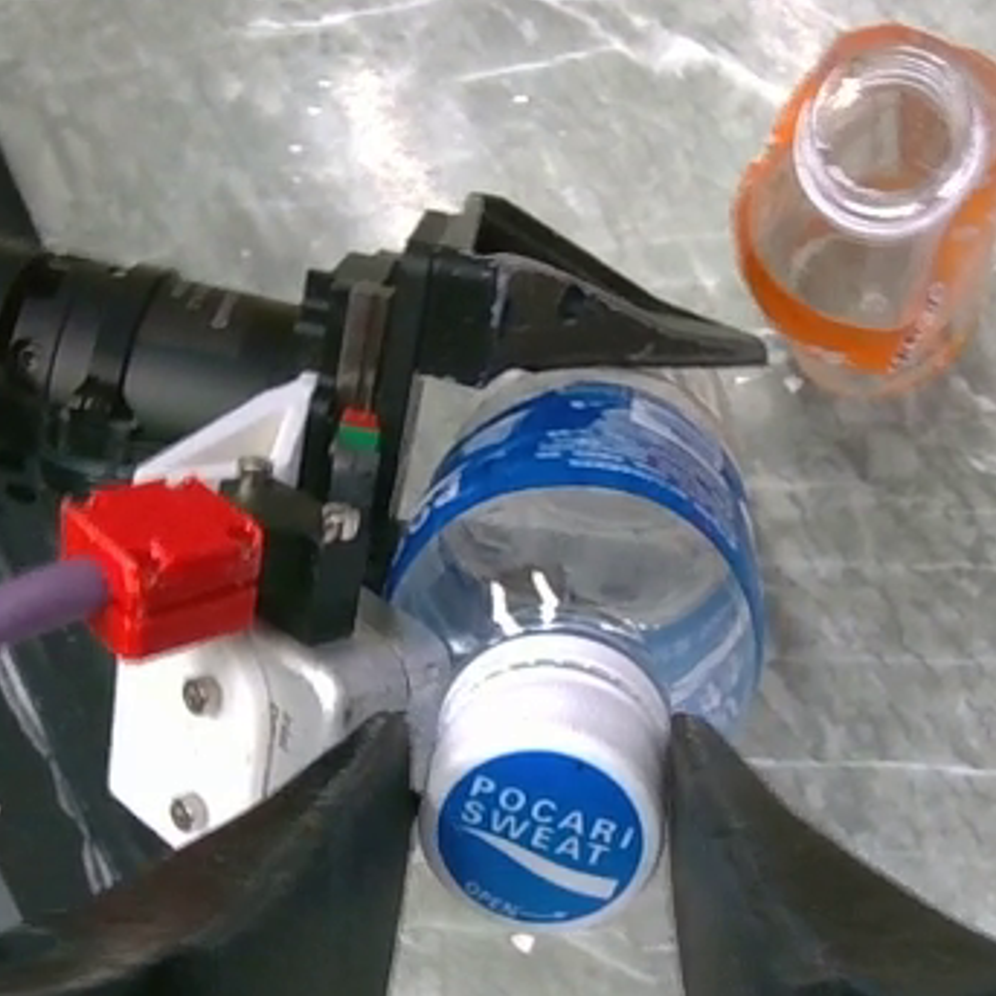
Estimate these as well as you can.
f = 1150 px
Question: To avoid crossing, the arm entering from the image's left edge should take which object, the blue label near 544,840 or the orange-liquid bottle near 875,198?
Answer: the blue label

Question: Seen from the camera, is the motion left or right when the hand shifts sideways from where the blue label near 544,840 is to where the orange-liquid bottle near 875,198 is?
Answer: right

